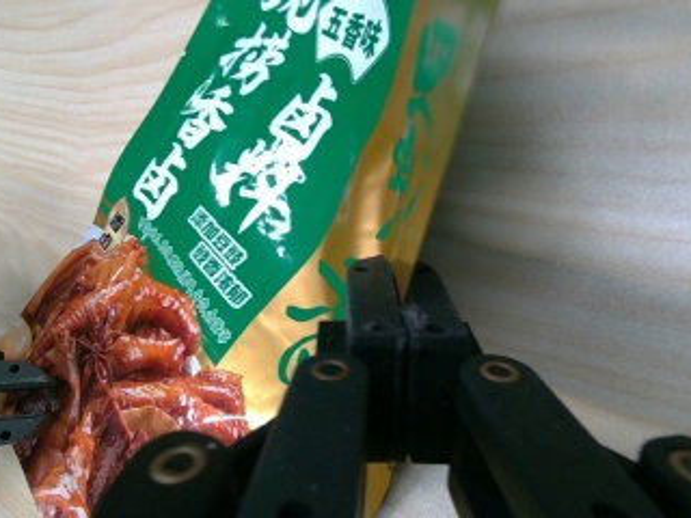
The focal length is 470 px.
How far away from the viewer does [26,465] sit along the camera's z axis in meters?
0.172

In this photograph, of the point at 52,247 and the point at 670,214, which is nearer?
the point at 670,214

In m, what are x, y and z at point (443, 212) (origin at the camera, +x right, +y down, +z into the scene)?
(0.023, -0.011, 0.109)

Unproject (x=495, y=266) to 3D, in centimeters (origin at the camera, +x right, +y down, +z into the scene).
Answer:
(3.5, 0.2, 10.9)

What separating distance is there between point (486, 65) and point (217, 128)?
0.084m

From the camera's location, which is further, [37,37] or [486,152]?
[37,37]

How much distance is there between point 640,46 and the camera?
0.334ft

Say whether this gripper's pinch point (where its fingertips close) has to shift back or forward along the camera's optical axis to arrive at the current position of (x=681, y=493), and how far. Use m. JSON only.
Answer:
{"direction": "back", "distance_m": 0.063}

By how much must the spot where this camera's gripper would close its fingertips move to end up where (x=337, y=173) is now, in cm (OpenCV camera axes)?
(-1.0, -2.9, 1.0)

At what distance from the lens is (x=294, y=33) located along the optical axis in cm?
14.2

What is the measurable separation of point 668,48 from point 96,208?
19.8 centimetres

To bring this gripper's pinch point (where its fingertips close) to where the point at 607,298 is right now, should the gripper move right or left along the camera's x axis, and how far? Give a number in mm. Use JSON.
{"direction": "right", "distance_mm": 47}

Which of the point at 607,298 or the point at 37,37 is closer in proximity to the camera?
the point at 607,298

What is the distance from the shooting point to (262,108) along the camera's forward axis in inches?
5.63

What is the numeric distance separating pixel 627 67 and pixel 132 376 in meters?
0.159

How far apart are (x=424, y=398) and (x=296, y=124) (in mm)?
91

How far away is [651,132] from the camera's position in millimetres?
98

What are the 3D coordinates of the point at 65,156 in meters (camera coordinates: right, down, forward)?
(-0.129, -0.047, 0.215)

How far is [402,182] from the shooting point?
0.097 metres

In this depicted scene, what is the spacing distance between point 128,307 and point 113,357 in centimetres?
1.7

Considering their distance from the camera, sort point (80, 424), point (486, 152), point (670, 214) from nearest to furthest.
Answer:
point (670, 214)
point (486, 152)
point (80, 424)

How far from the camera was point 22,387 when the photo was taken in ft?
0.542

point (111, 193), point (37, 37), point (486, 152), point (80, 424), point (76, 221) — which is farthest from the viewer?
point (37, 37)

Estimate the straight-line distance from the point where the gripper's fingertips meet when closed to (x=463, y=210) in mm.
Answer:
28

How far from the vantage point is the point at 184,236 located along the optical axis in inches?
5.85

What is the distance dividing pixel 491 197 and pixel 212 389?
0.091m

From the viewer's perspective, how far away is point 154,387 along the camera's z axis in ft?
0.469
